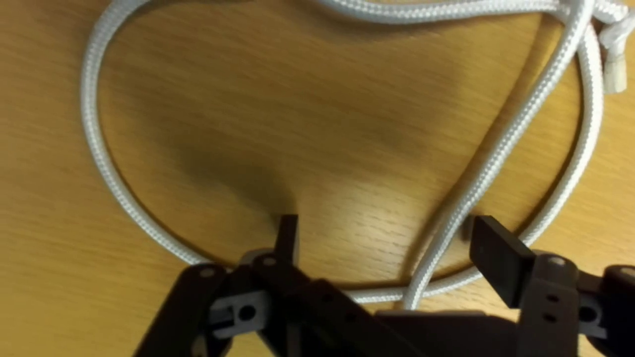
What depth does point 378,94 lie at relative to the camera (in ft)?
0.48

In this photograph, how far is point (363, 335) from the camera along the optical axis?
0.08m

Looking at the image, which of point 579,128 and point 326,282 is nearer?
point 326,282

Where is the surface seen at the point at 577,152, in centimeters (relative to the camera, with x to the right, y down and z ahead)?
(10.8, -1.2, 15.3)

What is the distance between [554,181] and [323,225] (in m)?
0.10

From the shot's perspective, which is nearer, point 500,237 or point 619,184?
point 500,237

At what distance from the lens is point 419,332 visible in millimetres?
89

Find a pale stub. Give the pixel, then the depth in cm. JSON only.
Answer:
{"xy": [614, 75], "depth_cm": 14.0}

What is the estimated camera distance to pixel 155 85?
14.5cm

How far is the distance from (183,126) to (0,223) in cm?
10.2

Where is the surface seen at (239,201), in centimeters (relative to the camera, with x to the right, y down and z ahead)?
(-3.6, 0.9, 16.4)

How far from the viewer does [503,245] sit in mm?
136

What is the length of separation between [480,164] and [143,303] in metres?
0.18

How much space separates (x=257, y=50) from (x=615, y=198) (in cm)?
16.9

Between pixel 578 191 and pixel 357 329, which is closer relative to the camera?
pixel 357 329

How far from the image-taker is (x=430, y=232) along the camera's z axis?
171mm

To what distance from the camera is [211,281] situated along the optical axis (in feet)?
0.34

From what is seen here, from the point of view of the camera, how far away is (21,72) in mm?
143
